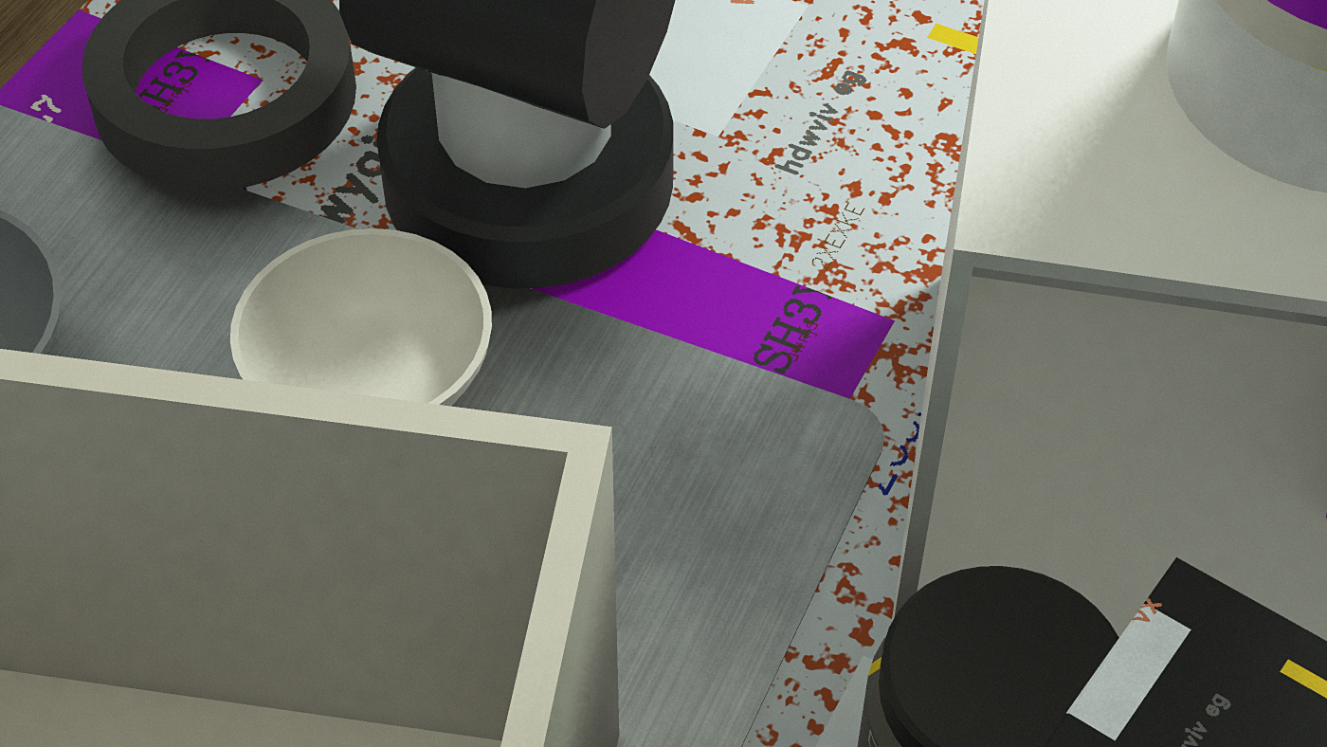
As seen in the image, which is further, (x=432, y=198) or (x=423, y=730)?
(x=432, y=198)

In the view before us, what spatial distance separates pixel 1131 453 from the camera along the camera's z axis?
0.80 meters

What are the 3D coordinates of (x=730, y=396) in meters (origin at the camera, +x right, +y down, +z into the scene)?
(0.025, 0.009, 0.820)

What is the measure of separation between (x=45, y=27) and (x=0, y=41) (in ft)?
0.15

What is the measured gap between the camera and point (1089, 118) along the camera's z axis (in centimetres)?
58.0

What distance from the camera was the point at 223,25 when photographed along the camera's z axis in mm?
938

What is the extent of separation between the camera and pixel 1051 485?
0.79 m

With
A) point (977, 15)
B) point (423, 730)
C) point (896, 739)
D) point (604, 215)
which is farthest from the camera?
point (977, 15)

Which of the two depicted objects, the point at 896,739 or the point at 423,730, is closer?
the point at 896,739

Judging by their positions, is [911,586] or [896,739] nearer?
[896,739]

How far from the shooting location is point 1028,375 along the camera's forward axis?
2.695 feet

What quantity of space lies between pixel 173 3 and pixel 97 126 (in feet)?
0.21

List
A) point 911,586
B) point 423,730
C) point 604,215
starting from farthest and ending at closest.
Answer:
point 604,215 → point 423,730 → point 911,586

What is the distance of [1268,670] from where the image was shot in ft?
1.59

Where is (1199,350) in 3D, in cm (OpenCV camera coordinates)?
(20.3, -0.9, 83.0)

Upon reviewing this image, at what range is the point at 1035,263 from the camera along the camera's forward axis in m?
0.55

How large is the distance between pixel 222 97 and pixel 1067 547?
40.0cm

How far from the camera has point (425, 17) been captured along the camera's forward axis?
771 mm

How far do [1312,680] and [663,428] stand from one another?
0.36 metres

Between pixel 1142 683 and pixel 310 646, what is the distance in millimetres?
306

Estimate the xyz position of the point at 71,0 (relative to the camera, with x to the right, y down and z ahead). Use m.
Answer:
(-0.605, -0.381, 2.242)

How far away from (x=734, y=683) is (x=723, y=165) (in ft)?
0.80

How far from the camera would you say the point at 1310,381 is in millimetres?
820
